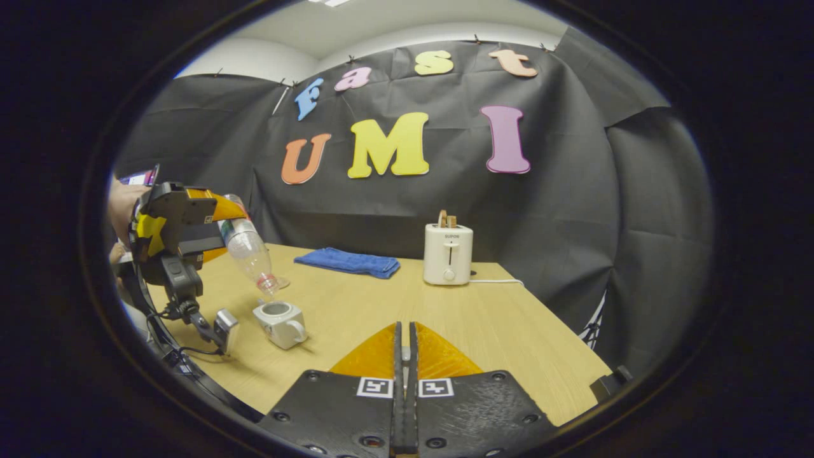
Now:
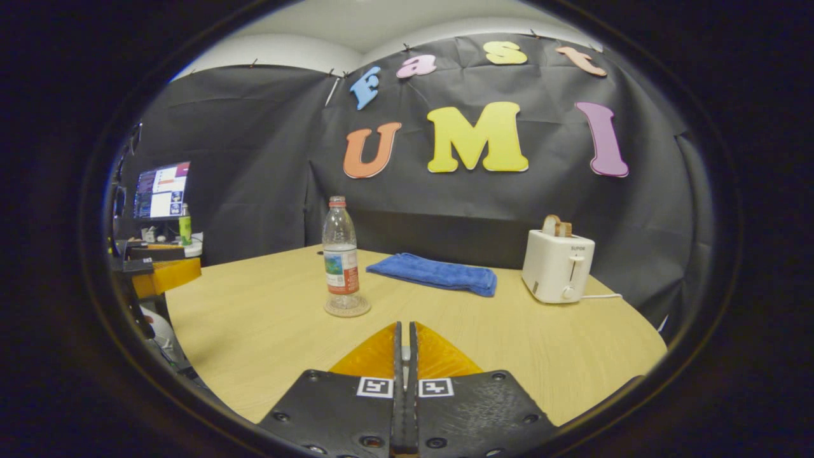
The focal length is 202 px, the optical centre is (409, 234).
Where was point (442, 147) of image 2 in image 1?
[359, 156]
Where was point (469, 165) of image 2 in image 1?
[380, 171]
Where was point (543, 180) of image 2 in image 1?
[441, 181]
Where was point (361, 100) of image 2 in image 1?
[302, 111]
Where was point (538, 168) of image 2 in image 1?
[437, 170]
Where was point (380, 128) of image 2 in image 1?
[314, 139]
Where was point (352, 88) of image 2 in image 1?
[297, 98]
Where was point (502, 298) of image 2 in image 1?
[396, 280]
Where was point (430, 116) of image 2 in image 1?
[353, 128]
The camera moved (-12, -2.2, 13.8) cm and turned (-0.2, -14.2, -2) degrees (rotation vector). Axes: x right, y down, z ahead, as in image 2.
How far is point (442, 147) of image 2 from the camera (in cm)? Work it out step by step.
Match in image 1: (359, 156)
Lens distortion: too large to triangulate
Depth ≈ 67.2 cm
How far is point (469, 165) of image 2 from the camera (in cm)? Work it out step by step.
Match in image 1: (380, 171)
Lens distortion: too large to triangulate
Depth ≈ 62.6 cm
